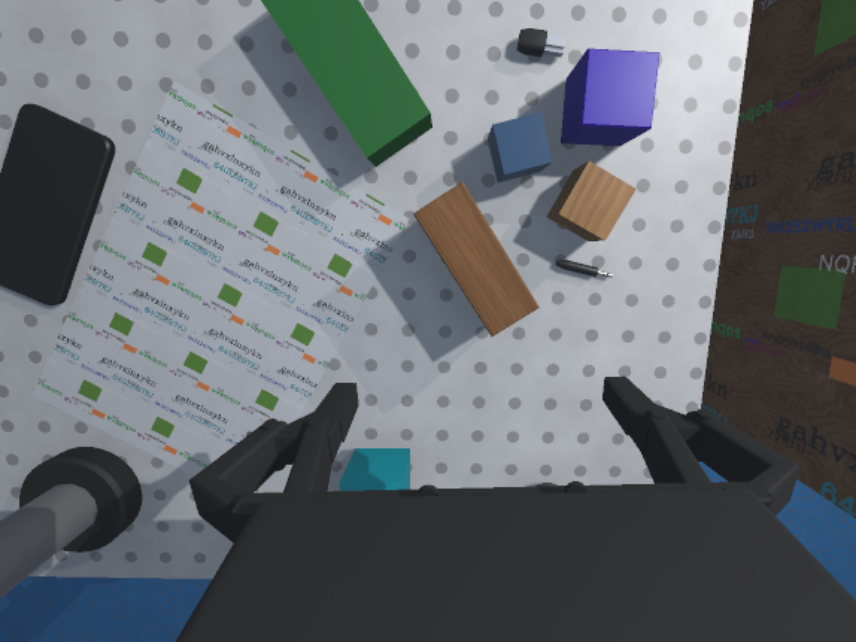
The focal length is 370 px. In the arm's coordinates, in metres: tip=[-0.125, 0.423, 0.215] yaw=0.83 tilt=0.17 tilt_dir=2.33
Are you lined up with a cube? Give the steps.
Cube: at (519, 146)
Spot straight below the gripper: (463, 314)
Error right in the image ≈ 0.041 m
Error up in the image ≈ 0.128 m
Image right, in the arm's axes = (cos(yaw), sin(yaw)) = (cos(0.83), sin(0.83)) = (0.675, 0.738)
Image up, in the arm's axes = (-sin(yaw), cos(yaw)) = (-0.738, 0.675)
Move = error right × image right + error up × image up = 0.041 × (0.675, 0.738) + 0.128 × (-0.738, 0.675) = (-0.067, 0.117) m
New position = tip + move = (-0.125, 0.423) + (-0.067, 0.117) = (-0.192, 0.540) m
Length of the move = √((-0.067)² + 0.117²) = 0.135 m
Lined up (within 0.02 m)? 0.135 ≥ 0.02, so no
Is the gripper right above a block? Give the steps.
Block: at (476, 259)
Spot straight below the gripper: (463, 314)
Error right in the image ≈ 0.008 m
Error up in the image ≈ 0.049 m
Image right, in the arm's axes = (cos(yaw), sin(yaw)) = (cos(0.83), sin(0.83)) = (0.675, 0.738)
Image up, in the arm's axes = (-sin(yaw), cos(yaw)) = (-0.738, 0.675)
Move = error right × image right + error up × image up = 0.008 × (0.675, 0.738) + 0.049 × (-0.738, 0.675) = (-0.031, 0.039) m
New position = tip + move = (-0.125, 0.423) + (-0.031, 0.039) = (-0.156, 0.462) m
Length of the move = √((-0.031)² + 0.039²) = 0.050 m
Lined up (within 0.02 m)? 0.050 ≥ 0.02, so no
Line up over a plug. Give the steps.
Plug: at (580, 268)
Spot straight below the gripper: (463, 314)
Error right in the image ≈ 0.097 m
Error up in the image ≈ 0.037 m
Image right, in the arm's axes = (cos(yaw), sin(yaw)) = (cos(0.83), sin(0.83)) = (0.675, 0.738)
Image up, in the arm's axes = (-sin(yaw), cos(yaw)) = (-0.738, 0.675)
Move = error right × image right + error up × image up = 0.097 × (0.675, 0.738) + 0.037 × (-0.738, 0.675) = (0.038, 0.097) m
New position = tip + move = (-0.125, 0.423) + (0.038, 0.097) = (-0.087, 0.520) m
Length of the move = √(0.038² + 0.097²) = 0.104 m
Lined up before moving (within 0.02 m)? 0.104 ≥ 0.02, so no
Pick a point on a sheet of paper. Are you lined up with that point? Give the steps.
Sheet of paper: at (215, 288)
Spot straight below the gripper: (463, 314)
Error right in the image ≈ -0.208 m
Error up in the image ≈ 0.028 m
Image right, in the arm's axes = (cos(yaw), sin(yaw)) = (cos(0.83), sin(0.83)) = (0.675, 0.738)
Image up, in the arm's axes = (-sin(yaw), cos(yaw)) = (-0.738, 0.675)
Move = error right × image right + error up × image up = -0.208 × (0.675, 0.738) + 0.028 × (-0.738, 0.675) = (-0.161, -0.135) m
New position = tip + move = (-0.125, 0.423) + (-0.161, -0.135) = (-0.286, 0.288) m
Length of the move = √((-0.161)² + (-0.135)²) = 0.210 m
Lined up (within 0.02 m)? 0.210 ≥ 0.02, so no
